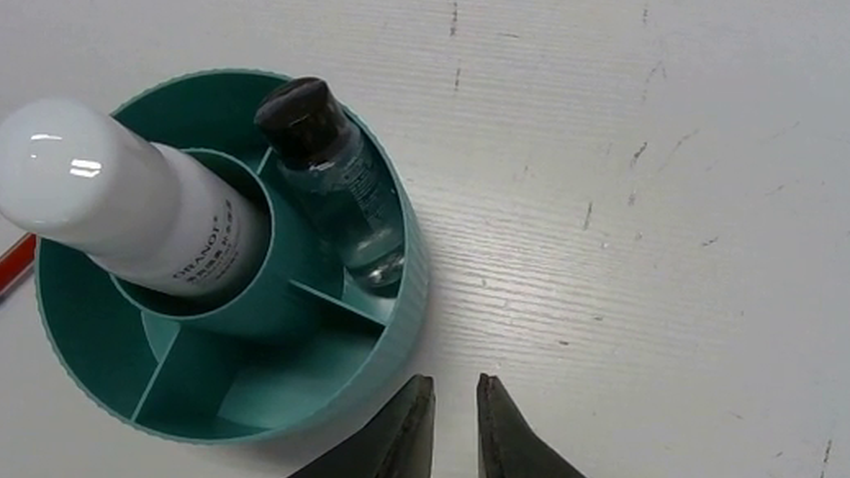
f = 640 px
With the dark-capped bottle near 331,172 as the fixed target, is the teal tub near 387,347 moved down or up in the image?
up
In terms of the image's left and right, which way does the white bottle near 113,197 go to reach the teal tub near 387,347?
right
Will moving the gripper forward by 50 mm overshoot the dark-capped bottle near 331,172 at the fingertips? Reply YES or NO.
NO
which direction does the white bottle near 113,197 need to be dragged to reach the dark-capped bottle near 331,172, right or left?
right
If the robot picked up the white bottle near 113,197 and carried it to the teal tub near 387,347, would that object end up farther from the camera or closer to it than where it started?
farther
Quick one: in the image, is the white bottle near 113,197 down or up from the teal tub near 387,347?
up
